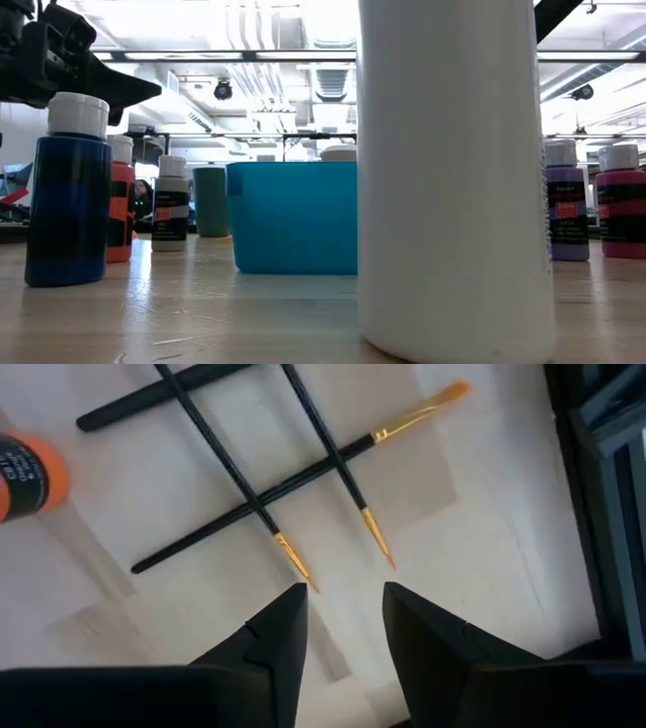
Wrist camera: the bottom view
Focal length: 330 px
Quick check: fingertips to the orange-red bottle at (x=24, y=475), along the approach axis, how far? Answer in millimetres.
26 mm
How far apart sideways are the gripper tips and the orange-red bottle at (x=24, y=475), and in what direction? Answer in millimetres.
Left 121 mm
